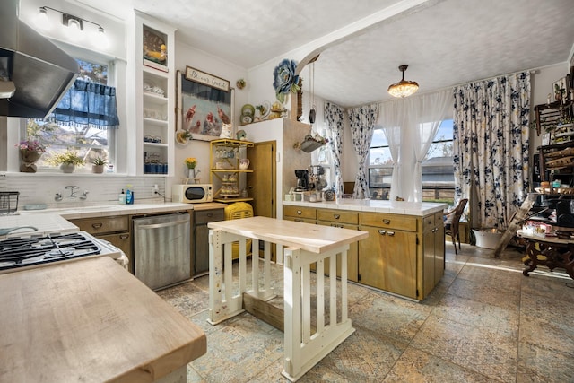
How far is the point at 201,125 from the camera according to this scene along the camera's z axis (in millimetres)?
3988

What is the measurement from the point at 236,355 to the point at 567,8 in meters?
4.74

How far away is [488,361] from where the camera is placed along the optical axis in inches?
71.0

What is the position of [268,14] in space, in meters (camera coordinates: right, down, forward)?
(-0.21, -2.01, 3.10)

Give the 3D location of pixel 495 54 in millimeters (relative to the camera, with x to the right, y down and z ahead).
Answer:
(3058, -2012, 4000)

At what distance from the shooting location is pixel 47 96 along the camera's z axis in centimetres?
158

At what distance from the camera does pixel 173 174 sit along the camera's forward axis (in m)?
3.44

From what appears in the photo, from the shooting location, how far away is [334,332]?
2.03 m

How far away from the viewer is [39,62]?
1216 mm

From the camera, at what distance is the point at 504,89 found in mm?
4734

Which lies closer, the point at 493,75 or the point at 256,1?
the point at 256,1

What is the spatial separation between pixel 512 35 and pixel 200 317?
16.1 feet

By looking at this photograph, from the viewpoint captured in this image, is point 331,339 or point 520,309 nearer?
point 331,339

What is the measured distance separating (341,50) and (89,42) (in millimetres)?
3163

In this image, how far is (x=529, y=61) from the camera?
13.9 feet

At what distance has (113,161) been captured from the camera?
3.29 m

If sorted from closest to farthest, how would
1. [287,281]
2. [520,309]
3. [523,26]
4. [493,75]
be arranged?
[287,281], [520,309], [523,26], [493,75]

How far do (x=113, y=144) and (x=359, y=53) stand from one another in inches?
141

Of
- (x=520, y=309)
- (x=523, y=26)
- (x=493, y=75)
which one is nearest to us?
(x=520, y=309)

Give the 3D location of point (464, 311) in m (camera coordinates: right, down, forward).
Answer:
(1.61, 1.09, 2.48)

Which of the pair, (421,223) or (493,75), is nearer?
(421,223)

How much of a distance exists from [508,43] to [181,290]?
5206 mm

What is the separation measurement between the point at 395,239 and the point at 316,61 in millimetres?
3057
